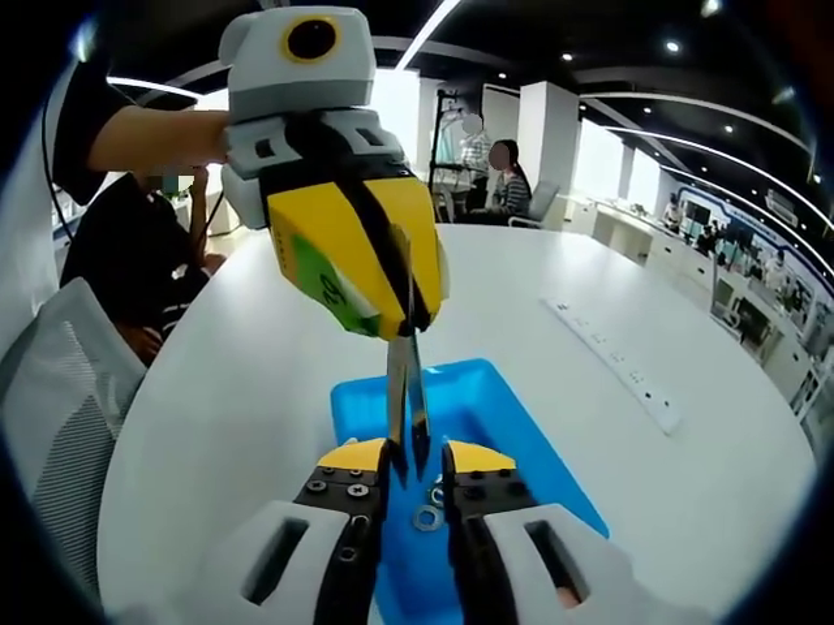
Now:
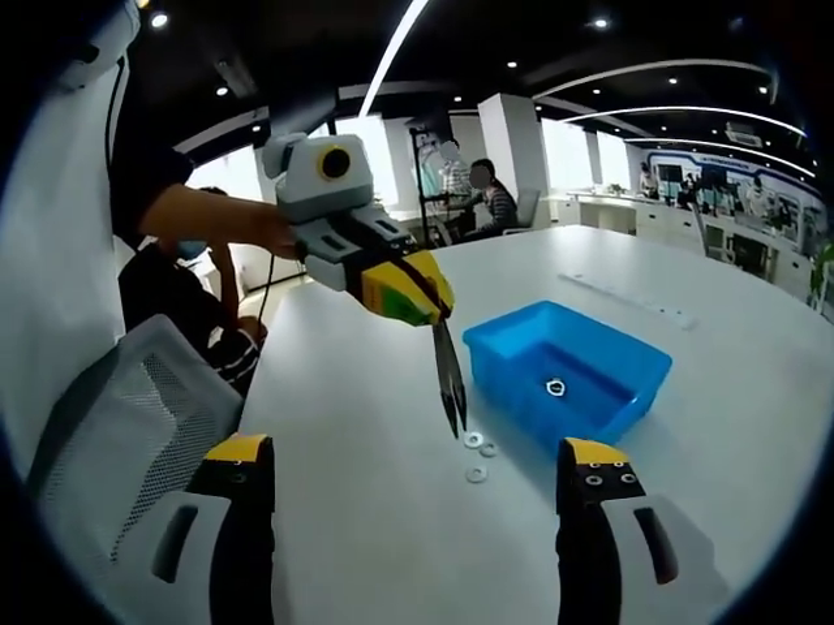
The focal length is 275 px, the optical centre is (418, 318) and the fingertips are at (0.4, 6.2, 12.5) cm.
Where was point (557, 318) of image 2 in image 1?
[488, 387]
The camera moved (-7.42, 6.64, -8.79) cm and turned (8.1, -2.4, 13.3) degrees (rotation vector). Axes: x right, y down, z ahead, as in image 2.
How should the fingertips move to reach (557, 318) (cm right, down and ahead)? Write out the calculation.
Same point in image 1: (488, 387)
Lens distortion: small
With the camera's turn undone = (488, 387) rotated by (-8.1, 2.4, -13.3) degrees = (523, 410)
Parallax in y = 410 - 318 = 92 px
Pixels from centre = 410 - 318 = 92 px
Depth = (focal length · move down - pixels from centre · move ahead) / parallax = (275 · 6.64 - 92 · (-8.79)) / 92 = (1826 - (-808.68)) / 92 = 2634.68 / 92 = 28.6 cm
Right of the camera ≈ 15.7 cm
Down from the camera ≈ 0.0 cm
From the fingertips = (right, down, depth) - fingertips = (15.7, 0.0, 28.6) - (0.4, 6.2, 12.5) = (15.3, -6.2, 16.1) cm
Would the fingertips close on that exact spot? no
